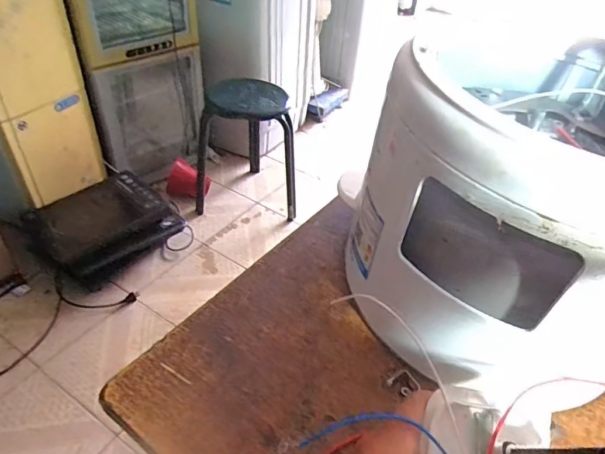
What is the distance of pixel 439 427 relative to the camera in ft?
0.825

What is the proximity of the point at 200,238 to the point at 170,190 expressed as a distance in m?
0.180

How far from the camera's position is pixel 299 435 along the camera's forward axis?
303 mm

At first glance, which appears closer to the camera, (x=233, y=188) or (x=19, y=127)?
(x=19, y=127)

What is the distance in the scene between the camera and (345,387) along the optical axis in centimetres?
33.3

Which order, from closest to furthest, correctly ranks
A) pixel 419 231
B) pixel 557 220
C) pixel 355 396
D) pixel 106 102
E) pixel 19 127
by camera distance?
pixel 557 220 < pixel 419 231 < pixel 355 396 < pixel 19 127 < pixel 106 102

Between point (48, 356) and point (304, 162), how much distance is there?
53.18 inches

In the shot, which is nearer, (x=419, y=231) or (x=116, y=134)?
(x=419, y=231)

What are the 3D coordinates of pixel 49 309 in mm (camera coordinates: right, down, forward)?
(-629, 206, 1137)

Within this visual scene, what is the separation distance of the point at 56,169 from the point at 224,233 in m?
0.536

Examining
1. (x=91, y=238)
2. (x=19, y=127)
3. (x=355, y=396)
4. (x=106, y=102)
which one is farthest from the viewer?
(x=106, y=102)

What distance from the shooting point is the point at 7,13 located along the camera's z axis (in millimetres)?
992

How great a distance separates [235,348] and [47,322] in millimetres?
991

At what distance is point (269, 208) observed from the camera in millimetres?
1700

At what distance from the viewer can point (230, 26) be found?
1.534m

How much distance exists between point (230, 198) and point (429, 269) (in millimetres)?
1391

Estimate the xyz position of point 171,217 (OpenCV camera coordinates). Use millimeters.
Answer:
(-380, -26, 1318)

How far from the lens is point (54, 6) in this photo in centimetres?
110.3

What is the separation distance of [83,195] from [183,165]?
32.5 cm

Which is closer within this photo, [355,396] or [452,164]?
[452,164]

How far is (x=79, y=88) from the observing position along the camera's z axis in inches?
47.98

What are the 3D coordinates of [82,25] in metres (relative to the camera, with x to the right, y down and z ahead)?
(-0.572, -0.525, 1.189)

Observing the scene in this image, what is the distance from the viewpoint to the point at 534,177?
0.222 m
